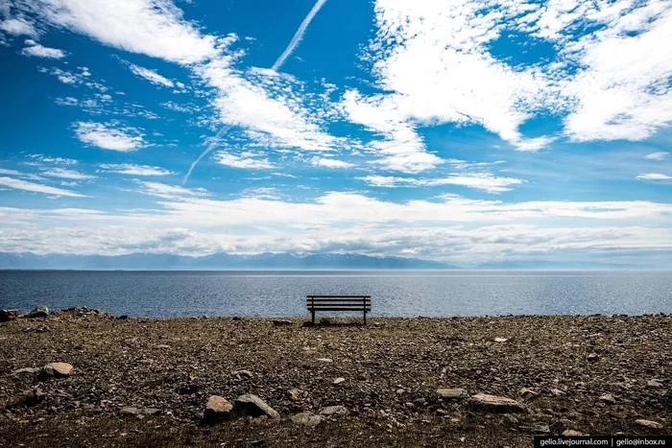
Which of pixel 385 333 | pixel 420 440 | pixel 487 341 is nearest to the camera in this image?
pixel 420 440

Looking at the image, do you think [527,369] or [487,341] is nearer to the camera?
[527,369]

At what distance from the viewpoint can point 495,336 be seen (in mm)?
20219

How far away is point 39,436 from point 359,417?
281 inches

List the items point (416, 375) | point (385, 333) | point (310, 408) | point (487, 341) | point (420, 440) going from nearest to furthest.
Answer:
point (420, 440)
point (310, 408)
point (416, 375)
point (487, 341)
point (385, 333)

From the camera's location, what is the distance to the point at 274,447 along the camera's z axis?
8.70 metres

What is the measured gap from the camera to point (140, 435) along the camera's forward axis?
9.46 m

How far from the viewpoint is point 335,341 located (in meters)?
19.7

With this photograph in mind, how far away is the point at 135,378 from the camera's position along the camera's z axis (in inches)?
519

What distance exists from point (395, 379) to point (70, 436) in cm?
830

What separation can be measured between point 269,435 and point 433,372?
239 inches

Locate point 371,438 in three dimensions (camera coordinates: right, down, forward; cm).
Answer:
(74, 456, 899)

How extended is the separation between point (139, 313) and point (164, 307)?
10.7m

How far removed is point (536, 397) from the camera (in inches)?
437

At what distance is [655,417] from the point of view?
9.74m

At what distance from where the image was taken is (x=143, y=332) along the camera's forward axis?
23406 millimetres

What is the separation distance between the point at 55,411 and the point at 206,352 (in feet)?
21.1

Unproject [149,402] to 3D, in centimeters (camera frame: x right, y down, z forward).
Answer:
(-499, 477, 1132)

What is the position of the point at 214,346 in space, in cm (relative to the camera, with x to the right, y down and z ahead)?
(-526, 532, 1834)

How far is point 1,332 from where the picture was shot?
22.9 metres

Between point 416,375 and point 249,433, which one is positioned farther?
point 416,375

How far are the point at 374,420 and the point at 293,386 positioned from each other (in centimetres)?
309
